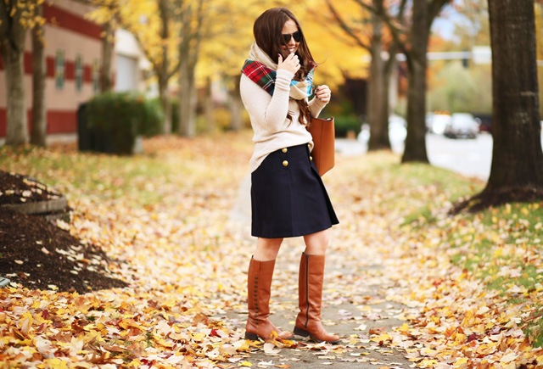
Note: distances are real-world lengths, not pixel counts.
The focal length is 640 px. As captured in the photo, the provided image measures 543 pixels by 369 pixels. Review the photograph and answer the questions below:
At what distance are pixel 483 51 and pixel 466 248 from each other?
2869 centimetres

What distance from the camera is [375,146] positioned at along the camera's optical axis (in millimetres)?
22594

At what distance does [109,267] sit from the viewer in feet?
19.1

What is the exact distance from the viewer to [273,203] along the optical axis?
4156 mm

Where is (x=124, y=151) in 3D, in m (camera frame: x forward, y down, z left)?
(17.28, -0.89, 3.96)

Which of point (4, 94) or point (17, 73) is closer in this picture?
point (17, 73)

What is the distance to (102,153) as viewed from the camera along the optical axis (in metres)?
17.0

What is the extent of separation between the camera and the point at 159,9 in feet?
76.0

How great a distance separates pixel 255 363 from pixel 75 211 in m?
3.80

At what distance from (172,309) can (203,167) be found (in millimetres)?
12968

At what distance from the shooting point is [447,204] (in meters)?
9.11

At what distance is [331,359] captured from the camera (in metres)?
3.97

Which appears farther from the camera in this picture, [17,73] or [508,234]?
[17,73]

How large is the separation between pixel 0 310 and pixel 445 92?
59.9m

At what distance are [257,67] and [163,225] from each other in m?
5.32

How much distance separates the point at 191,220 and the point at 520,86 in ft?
16.5

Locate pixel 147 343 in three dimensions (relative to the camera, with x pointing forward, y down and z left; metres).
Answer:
(3.87, 0.96, 0.75)

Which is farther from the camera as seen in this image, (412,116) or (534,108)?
(412,116)

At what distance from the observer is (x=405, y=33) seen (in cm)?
1562

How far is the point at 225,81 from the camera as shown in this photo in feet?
131

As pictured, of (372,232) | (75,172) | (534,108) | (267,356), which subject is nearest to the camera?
(267,356)

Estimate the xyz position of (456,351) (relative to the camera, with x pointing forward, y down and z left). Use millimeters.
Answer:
(3943, 1027, -1134)

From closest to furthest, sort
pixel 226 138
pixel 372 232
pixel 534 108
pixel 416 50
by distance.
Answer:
pixel 534 108, pixel 372 232, pixel 416 50, pixel 226 138
